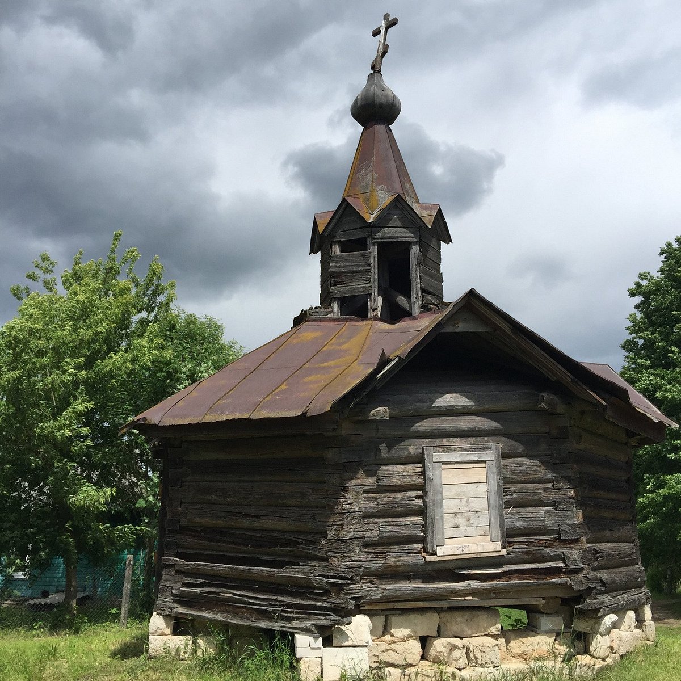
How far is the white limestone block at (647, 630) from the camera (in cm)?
1007.8
